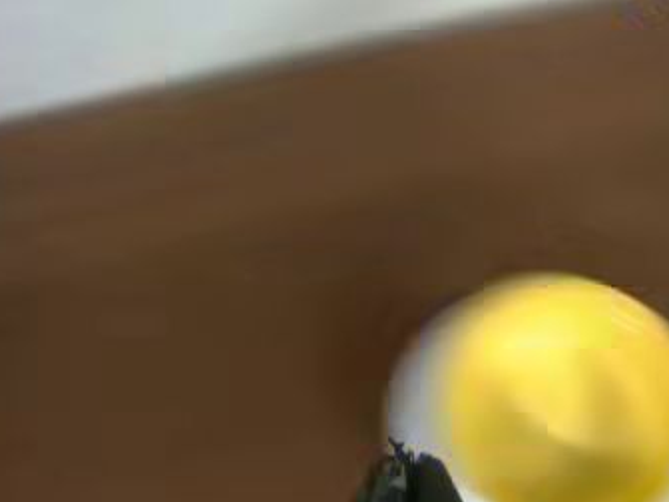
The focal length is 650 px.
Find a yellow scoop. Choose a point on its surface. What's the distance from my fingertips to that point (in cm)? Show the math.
Where the fingertips would meet: pixel (414, 490), depth ≈ 9.5 cm
Yellow scoop: pixel (576, 401), depth ≈ 33.1 cm
Ahead = object depth - fingertip depth = 33.1 - 9.5 = 23.6 cm
Right of the fingertips ≈ 8.1 cm
Down from the fingertips ≈ 3.8 cm
Distance = √(ahead² + right² + down²) = √(23.6² + 8.1² + 3.8²) = 25.2 cm
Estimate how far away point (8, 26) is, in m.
0.43
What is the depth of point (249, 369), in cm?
38.8
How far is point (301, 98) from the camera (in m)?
0.49
